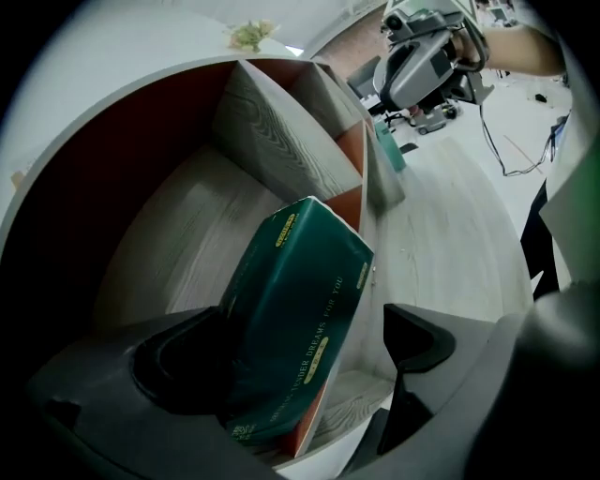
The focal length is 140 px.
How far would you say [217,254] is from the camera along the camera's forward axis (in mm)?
170

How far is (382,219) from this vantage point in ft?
1.83

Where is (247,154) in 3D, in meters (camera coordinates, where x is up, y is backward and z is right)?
(0.129, -0.188, -0.083)

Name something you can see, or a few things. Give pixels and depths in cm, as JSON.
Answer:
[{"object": "pack", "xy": [291, 320], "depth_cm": 7.5}, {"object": "shelf", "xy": [187, 234], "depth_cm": 14.7}]

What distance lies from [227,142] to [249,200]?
0.316 feet

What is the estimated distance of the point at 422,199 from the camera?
1.477 feet

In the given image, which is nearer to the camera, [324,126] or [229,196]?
[229,196]

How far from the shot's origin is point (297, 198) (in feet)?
0.80

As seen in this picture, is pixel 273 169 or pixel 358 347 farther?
pixel 358 347

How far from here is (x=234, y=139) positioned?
16.8cm

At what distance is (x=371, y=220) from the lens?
1.771 feet

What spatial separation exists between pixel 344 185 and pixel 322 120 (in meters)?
0.33

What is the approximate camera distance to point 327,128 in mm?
377

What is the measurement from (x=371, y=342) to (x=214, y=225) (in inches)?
19.54

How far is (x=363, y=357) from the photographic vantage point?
334 mm

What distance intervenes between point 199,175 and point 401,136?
9.429ft

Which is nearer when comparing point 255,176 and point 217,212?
point 217,212

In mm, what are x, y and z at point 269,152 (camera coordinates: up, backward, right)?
(122, -177, -46)
